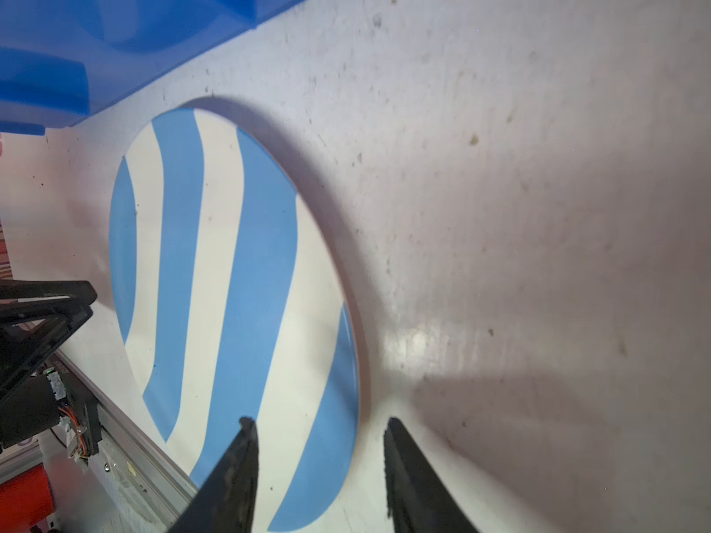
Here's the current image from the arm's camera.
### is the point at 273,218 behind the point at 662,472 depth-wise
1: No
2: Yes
2

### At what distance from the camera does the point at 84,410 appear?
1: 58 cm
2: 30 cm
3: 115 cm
2

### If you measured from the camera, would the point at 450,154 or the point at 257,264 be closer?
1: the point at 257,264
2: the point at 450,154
2

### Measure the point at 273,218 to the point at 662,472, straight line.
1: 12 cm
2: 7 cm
1

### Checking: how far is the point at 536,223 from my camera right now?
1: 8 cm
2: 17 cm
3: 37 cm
1

